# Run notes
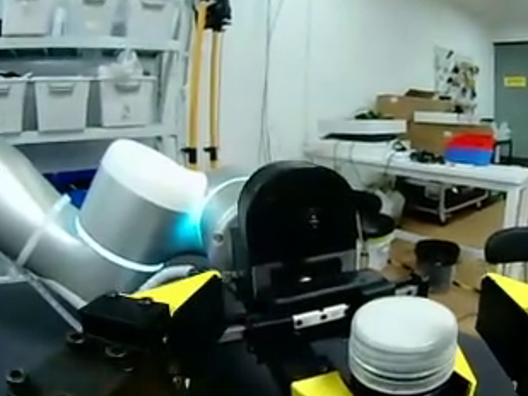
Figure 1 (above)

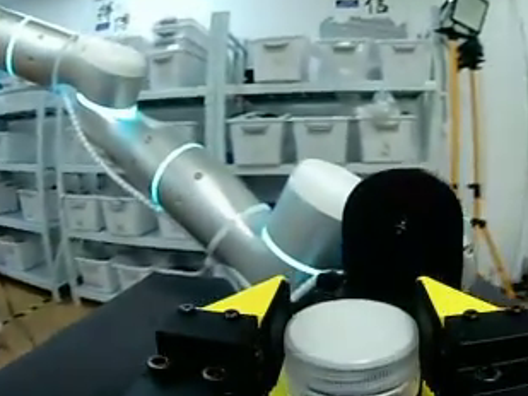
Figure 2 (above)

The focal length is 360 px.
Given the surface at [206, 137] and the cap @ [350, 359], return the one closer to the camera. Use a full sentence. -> In the depth comparison of the surface at [206, 137] and the cap @ [350, 359], the closer one is the cap @ [350, 359].
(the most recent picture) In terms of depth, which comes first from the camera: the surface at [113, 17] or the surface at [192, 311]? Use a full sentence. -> Between the surface at [113, 17] and the surface at [192, 311], the lens is nearest to the surface at [192, 311].
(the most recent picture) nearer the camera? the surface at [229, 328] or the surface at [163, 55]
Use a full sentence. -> Out of the surface at [229, 328] and the surface at [163, 55], closest to the camera is the surface at [229, 328].
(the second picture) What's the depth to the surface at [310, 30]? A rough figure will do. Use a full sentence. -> The camera sees the surface at [310, 30] at a depth of 2.2 m.
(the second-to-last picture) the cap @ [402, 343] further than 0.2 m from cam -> No.
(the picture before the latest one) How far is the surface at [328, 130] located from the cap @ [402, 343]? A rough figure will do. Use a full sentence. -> Measured in 3D, the distance from the surface at [328, 130] to the cap @ [402, 343] is 2.4 m.
